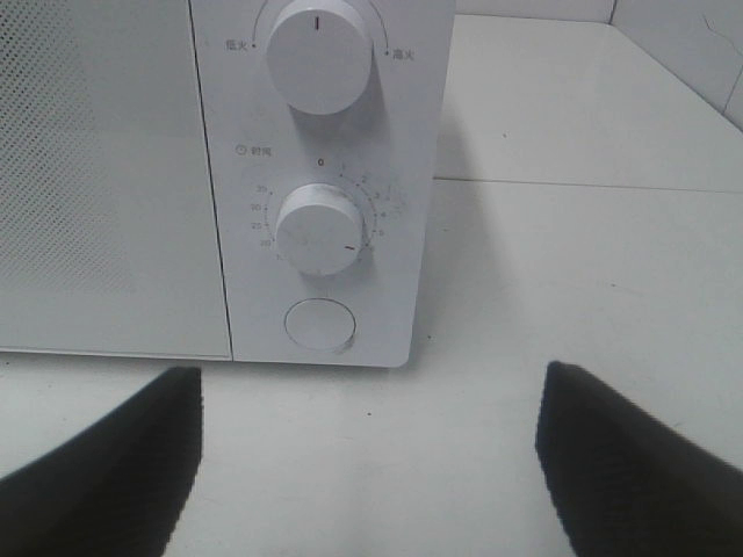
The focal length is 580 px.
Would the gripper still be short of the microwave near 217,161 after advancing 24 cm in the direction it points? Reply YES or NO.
NO

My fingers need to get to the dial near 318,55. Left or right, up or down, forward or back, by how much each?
1.6 cm to the left / 6.5 cm up / 10.9 cm forward

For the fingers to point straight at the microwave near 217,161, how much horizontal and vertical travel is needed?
6.1 cm to the left / 2.3 cm up

